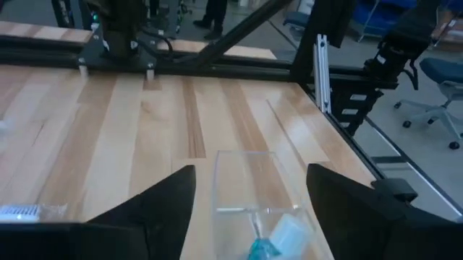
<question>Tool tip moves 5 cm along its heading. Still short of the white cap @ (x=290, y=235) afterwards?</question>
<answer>no</answer>
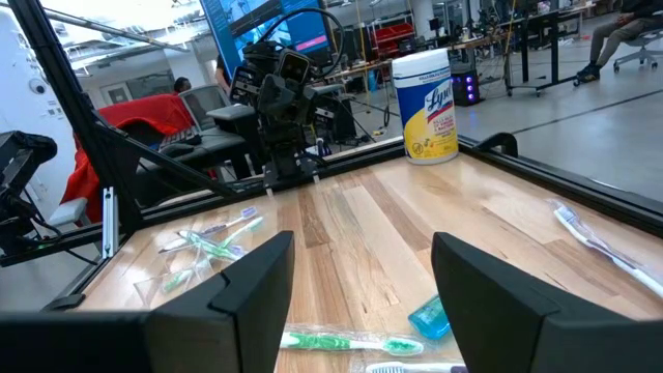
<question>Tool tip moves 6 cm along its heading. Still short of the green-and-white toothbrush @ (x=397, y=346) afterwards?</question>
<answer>yes</answer>
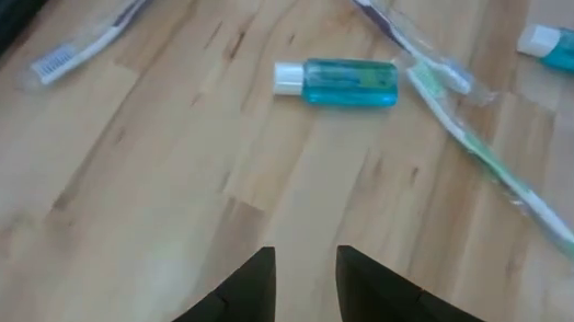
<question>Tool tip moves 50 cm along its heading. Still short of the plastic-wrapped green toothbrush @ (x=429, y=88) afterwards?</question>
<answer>no</answer>
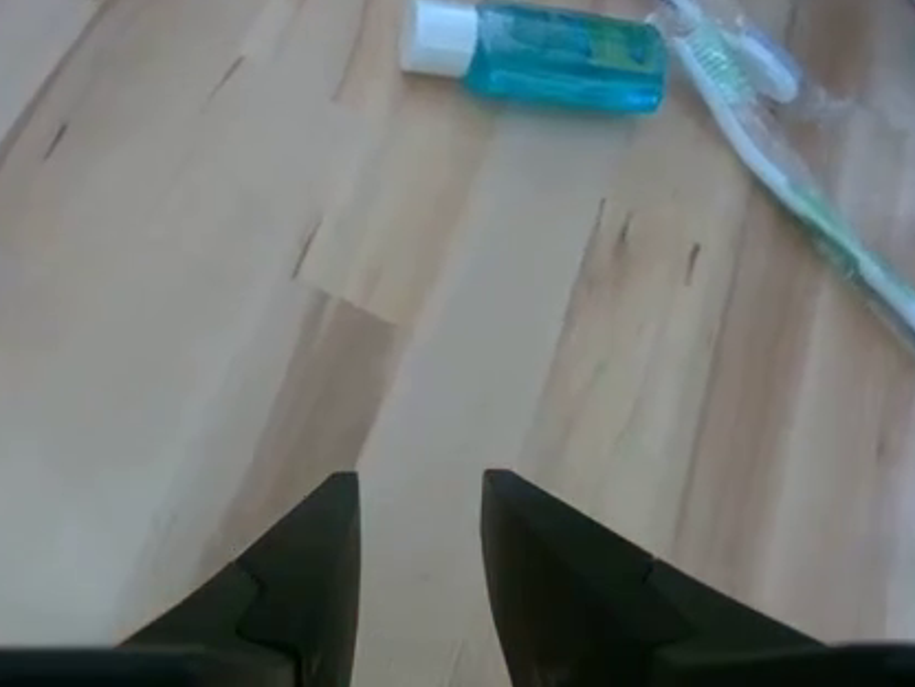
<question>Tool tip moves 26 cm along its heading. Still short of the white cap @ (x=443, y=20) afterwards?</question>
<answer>no</answer>
